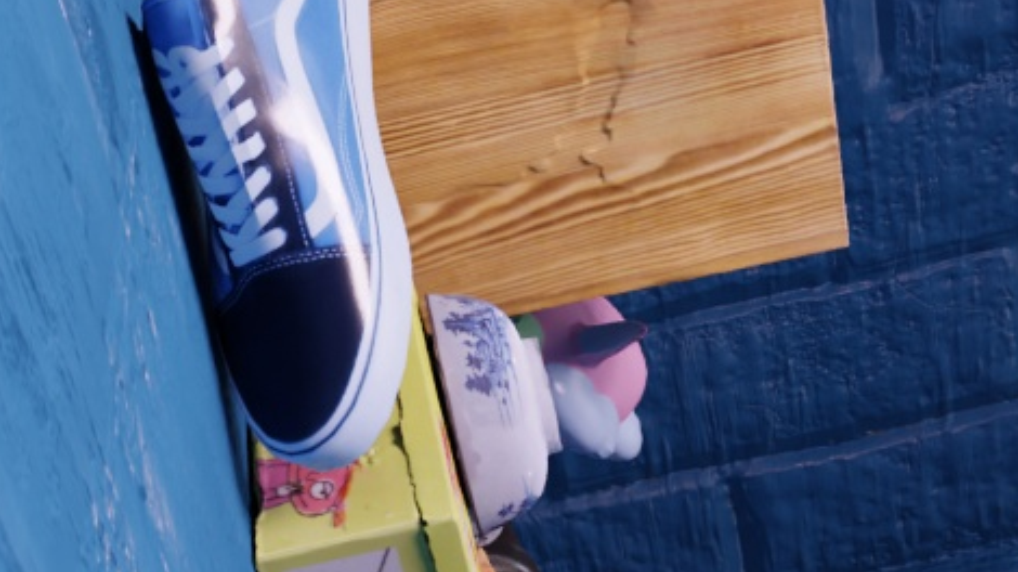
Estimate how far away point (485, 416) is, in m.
0.871
